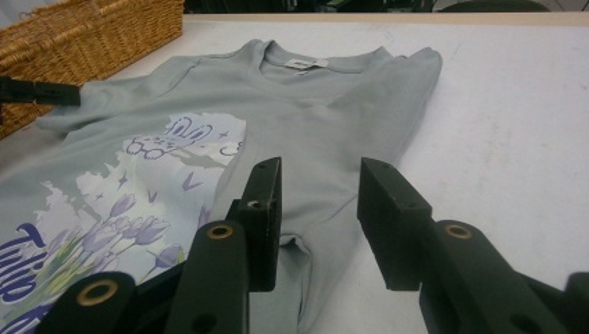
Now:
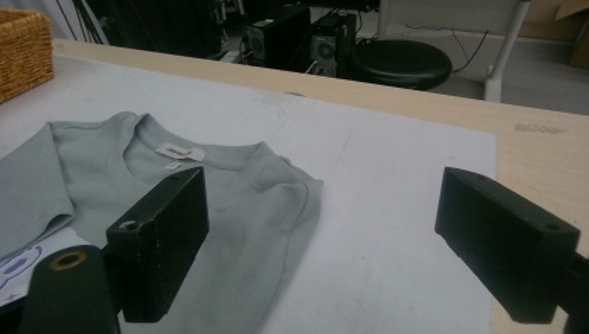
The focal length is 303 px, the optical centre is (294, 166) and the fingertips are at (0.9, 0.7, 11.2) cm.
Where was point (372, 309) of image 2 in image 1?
[504, 146]
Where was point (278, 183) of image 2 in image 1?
[399, 72]
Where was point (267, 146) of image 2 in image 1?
[385, 50]
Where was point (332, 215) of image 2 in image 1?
[453, 93]
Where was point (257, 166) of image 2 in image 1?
[377, 64]
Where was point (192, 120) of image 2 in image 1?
[308, 46]
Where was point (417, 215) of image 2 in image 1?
[541, 88]
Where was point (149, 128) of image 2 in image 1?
[274, 53]
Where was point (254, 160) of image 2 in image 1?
[374, 61]
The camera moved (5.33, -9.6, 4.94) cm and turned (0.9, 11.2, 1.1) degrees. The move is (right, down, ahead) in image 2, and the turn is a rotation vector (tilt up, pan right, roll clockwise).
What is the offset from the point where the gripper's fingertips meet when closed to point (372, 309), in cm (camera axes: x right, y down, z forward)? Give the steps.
Match in image 1: (504, 146)
Lens distortion: small
With the camera's turn undone = (504, 146) rotated by (-0.9, -11.2, -1.1) degrees = (425, 150)
Parallax in y = 150 - 309 = -159 px
Pixels from centre = 150 - 166 = -16 px
Depth = (focal length × move down - pixels from centre × move ahead) / parallax = (303 × (-9.6) - (-16) × 4.94) / (-159) = (-2908.8 - (-79.04)) / (-159) = -2829.76 / (-159) = 17.8 cm
Right of the camera ≈ 4.7 cm
Down from the camera ≈ 8.5 cm
From the fingertips = (right, down, depth) - fingertips = (4.7, 8.5, 17.8) - (0.9, 0.7, 11.2) = (3.8, 7.8, 6.6) cm
Between the fingers? no
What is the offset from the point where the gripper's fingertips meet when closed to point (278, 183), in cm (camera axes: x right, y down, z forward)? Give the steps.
Match in image 1: (399, 72)
Lens distortion: small
With the camera's turn undone = (399, 72) rotated by (-0.9, -11.2, -1.1) degrees = (334, 80)
Parallax in y = 80 - 183 = -103 px
Pixels from centre = 80 - 166 = -86 px
Depth = (focal length × move down - pixels from centre × move ahead) / parallax = (303 × (-9.6) - (-86) × 4.94) / (-103) = (-2908.8 - (-424.84)) / (-103) = -2483.96 / (-103) = 24.1 cm
Right of the camera = (x - centre x) × depth / focal length = (278 - 294) × 24.1 / 303 = -1.3 cm
Down from the camera = (y - centre y) × depth / focal length = (183 - 166) × 24.1 / 303 = 1.4 cm
From the fingertips = (right, down, depth) - fingertips = (-1.3, 1.4, 24.1) - (0.9, 0.7, 11.2) = (-2.2, 0.7, 12.9) cm
Between the fingers? no
